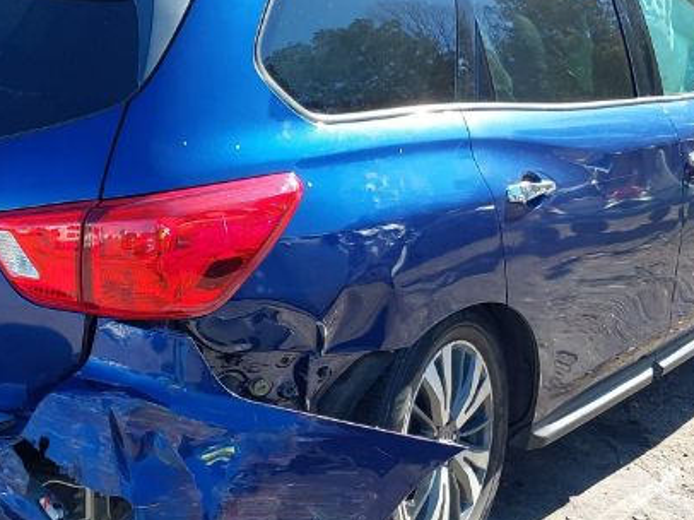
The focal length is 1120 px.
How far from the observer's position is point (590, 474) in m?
4.06

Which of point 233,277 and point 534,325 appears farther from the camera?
point 534,325

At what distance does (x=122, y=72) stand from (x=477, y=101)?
43.5 inches

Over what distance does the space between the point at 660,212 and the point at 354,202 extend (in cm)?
160

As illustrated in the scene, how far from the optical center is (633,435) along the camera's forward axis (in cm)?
443

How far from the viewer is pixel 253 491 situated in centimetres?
220

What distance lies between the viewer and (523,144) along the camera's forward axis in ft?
10.1

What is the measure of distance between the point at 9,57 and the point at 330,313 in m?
0.90

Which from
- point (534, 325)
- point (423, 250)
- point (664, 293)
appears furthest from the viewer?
point (664, 293)

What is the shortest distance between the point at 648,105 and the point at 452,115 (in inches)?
45.4

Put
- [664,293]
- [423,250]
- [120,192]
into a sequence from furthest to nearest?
1. [664,293]
2. [423,250]
3. [120,192]

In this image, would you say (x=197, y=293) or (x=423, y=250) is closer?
(x=197, y=293)

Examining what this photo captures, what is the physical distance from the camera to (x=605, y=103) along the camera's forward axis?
358cm

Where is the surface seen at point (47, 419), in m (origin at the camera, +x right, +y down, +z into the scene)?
(-0.58, 0.31, 2.14)

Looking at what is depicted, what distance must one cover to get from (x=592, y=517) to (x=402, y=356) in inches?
56.2

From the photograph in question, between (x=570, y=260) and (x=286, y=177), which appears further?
(x=570, y=260)

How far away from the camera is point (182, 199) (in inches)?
84.4

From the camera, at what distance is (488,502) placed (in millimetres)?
3284

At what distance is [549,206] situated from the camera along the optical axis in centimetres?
314

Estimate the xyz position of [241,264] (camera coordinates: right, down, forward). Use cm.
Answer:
(-21, 1, 221)

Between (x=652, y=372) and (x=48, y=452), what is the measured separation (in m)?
2.42

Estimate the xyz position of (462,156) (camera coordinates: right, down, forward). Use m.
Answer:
(0.28, -0.26, 2.84)

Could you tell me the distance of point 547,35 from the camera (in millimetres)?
3438
